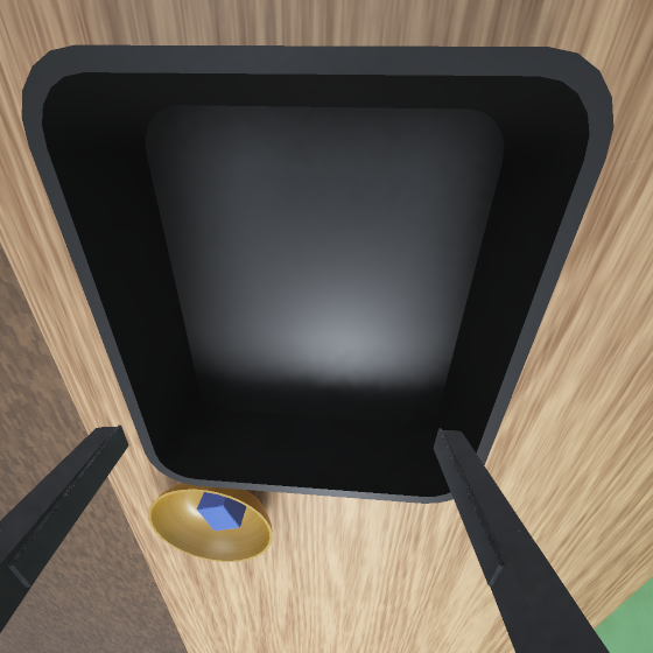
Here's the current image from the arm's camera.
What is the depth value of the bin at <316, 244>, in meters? 0.197 m from the camera.
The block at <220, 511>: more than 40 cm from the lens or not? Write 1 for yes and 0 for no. 0
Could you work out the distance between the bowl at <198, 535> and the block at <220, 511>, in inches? About 3.3 in apart.
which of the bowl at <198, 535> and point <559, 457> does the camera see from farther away Looks like the bowl at <198, 535>.
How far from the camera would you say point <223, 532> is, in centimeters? It's about 35.0 cm away.
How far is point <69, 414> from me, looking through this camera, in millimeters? Somewhere near 1198 mm.
